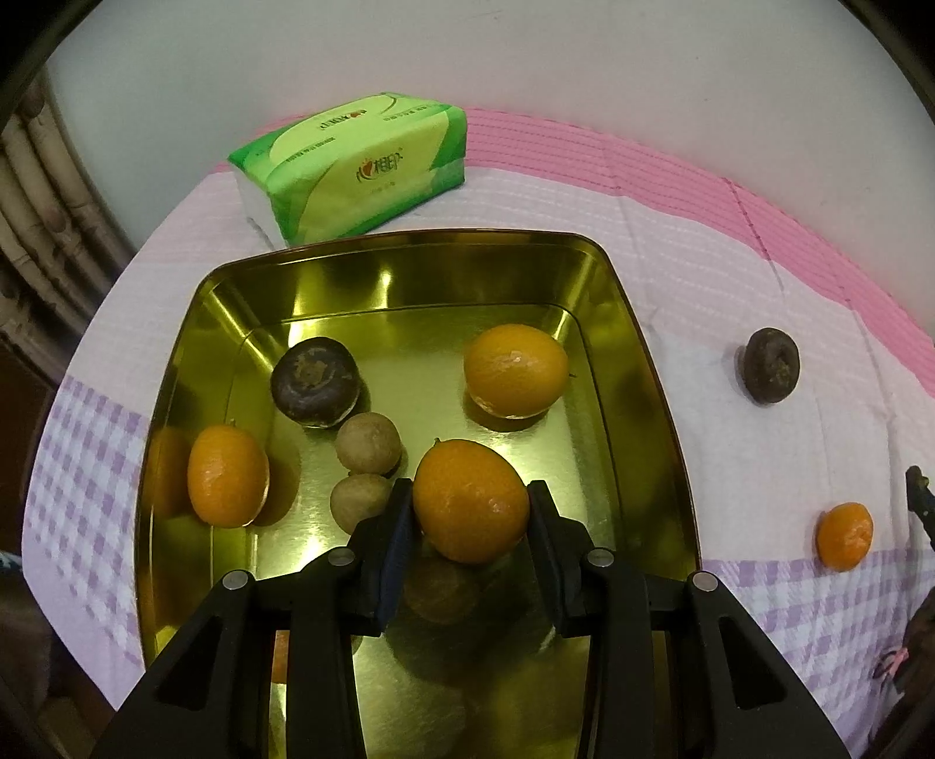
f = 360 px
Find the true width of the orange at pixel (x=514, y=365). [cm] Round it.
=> 4 cm
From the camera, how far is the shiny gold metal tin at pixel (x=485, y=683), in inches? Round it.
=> Approximately 4 in.
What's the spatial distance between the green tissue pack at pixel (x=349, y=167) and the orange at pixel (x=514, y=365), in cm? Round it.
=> 14 cm
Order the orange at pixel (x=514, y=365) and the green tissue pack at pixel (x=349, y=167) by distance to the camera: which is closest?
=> It looks like the orange is nearer.
